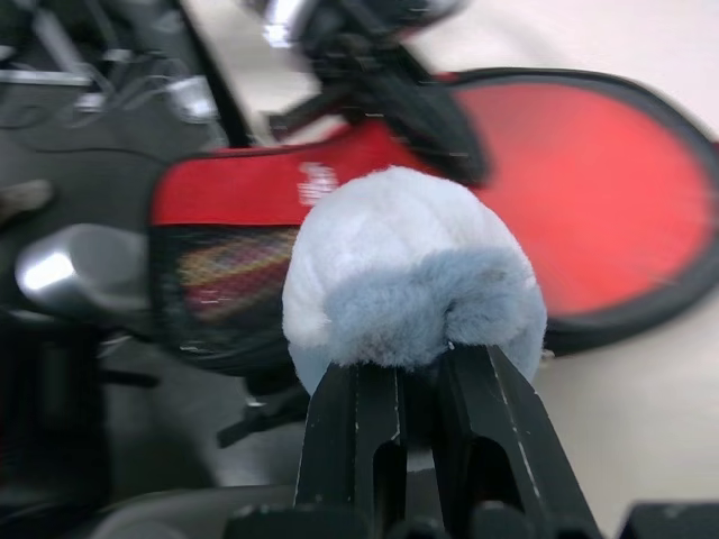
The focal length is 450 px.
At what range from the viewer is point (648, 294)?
197 millimetres

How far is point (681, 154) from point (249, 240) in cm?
22.8

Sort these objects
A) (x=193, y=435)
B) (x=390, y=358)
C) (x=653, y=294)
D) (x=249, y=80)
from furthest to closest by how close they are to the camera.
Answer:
(x=193, y=435)
(x=249, y=80)
(x=653, y=294)
(x=390, y=358)

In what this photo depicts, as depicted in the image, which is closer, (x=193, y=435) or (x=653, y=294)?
(x=653, y=294)

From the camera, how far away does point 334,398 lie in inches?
2.68

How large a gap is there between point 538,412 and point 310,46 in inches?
7.73

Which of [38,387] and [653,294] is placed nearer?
[653,294]

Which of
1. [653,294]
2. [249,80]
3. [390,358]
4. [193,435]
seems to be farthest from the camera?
[193,435]

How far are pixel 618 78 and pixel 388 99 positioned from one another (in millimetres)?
151

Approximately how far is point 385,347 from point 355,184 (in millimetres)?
44

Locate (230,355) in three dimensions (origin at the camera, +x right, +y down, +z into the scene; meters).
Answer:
(-0.052, 0.036, 0.189)

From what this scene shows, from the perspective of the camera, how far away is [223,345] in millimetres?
191

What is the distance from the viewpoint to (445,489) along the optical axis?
2.82 inches

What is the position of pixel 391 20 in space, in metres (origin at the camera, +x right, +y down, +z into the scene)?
(0.016, -0.108, 0.190)

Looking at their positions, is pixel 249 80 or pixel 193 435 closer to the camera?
pixel 249 80

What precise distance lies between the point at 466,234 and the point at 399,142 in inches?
5.85

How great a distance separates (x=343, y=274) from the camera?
79 millimetres

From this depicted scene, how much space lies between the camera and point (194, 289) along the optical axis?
0.201 m

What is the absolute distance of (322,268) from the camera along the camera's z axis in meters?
0.085

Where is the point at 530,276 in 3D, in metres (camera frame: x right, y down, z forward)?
(0.031, 0.001, 0.078)

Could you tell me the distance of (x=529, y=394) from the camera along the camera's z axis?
2.66 inches

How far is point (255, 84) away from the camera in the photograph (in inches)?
10.84
